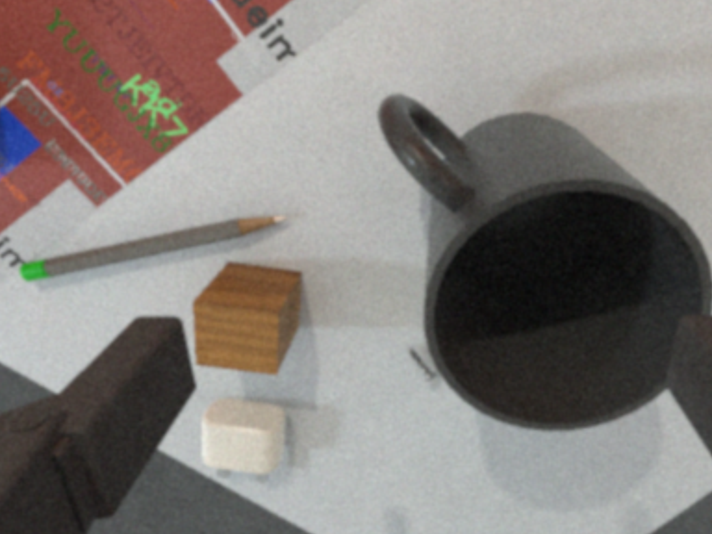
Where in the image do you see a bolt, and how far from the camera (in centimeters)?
[423,368], 28.6 centimeters

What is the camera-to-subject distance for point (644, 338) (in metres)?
0.169

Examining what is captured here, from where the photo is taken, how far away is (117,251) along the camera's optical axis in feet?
0.911

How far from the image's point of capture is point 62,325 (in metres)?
0.313

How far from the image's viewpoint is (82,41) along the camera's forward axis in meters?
0.246

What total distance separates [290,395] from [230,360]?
6.8 cm

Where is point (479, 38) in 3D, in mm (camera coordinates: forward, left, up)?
(218, -53, 96)

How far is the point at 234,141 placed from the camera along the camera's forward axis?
255 mm

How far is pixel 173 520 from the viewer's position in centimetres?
164.0

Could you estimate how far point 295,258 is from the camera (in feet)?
0.903

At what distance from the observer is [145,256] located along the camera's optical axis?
0.281 meters

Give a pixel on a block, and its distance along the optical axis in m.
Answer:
[247,317], 0.244 m

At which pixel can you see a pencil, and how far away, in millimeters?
(143, 247), 275 millimeters

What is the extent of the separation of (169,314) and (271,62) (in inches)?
5.61

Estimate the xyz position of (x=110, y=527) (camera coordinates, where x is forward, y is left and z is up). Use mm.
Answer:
(1684, 687, -749)

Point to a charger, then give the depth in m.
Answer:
(243, 436), 0.298 m

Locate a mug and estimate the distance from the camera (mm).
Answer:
[546,269], 253 mm
